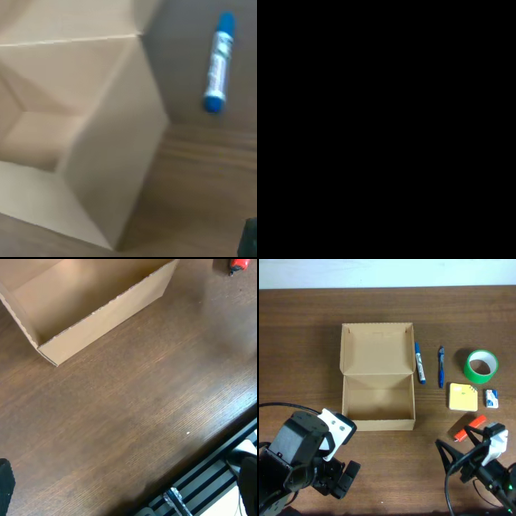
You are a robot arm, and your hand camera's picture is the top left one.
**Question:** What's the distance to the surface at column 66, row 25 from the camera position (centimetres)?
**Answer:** About 33.4 centimetres.

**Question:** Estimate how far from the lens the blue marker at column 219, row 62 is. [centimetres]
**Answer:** The depth is 36.4 centimetres.

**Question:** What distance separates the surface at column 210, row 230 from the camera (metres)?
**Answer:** It's 0.274 metres away.

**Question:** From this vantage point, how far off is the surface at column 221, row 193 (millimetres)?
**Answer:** It's about 291 millimetres away.

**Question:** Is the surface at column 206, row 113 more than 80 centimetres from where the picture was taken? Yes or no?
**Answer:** No.

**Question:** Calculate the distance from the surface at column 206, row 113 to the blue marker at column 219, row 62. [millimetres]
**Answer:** 56 millimetres

